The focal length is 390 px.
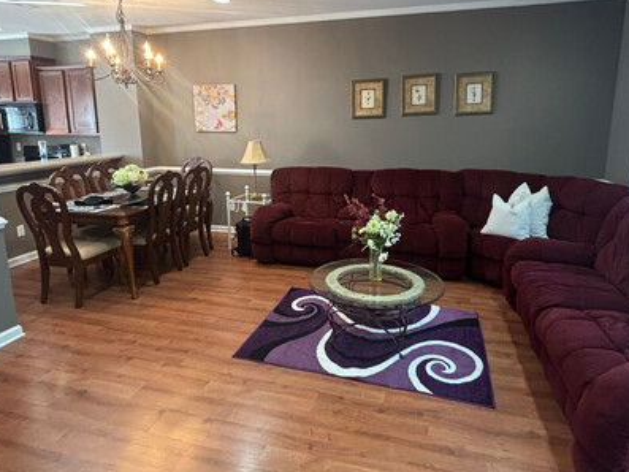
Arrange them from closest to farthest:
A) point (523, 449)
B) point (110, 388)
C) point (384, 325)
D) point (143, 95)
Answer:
point (523, 449)
point (110, 388)
point (384, 325)
point (143, 95)

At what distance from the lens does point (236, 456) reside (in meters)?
1.91

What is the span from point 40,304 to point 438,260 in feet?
11.6

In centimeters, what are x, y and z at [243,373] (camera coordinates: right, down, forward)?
(-44, 82, 249)

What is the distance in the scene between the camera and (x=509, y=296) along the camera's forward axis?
10.2ft

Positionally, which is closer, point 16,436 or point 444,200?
point 16,436

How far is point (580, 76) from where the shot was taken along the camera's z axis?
382 centimetres

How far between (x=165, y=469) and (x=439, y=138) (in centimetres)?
394

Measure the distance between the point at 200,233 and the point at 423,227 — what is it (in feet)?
8.28

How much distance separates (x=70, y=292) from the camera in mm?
3619

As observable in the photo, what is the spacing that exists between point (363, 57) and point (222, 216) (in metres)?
2.83

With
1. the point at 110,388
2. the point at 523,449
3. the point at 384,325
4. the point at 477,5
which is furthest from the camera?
the point at 477,5

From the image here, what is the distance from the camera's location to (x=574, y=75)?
3830 millimetres

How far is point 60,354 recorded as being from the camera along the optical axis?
2708 millimetres

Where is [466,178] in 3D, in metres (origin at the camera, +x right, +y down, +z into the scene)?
(1.62, -0.64, 4.10)

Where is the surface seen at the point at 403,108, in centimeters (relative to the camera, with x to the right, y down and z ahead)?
(103, -150, 437)

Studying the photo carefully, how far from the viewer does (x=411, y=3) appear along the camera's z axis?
12.8ft

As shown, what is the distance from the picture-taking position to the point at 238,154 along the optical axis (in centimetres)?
511

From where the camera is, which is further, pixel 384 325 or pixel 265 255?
pixel 265 255

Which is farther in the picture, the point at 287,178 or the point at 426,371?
the point at 287,178

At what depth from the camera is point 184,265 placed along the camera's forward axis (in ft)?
13.8

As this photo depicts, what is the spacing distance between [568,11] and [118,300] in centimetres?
508

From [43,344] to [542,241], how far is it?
3.77 metres
